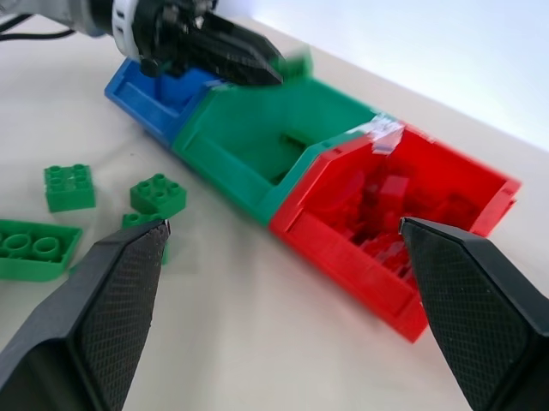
In this image, the depth of point (x=484, y=302) is roughly 0.066 m.
Point (x=208, y=141) has a depth from the camera of 0.282 m.
Point (x=117, y=78) is at a depth of 0.339 m.
Point (x=147, y=271) is at a depth of 0.082 m.
Seen from the camera, point (x=262, y=289) lies at a depth of 0.232 m.
The vector from point (x=484, y=302) to point (x=147, y=271) has a length of 0.074 m.
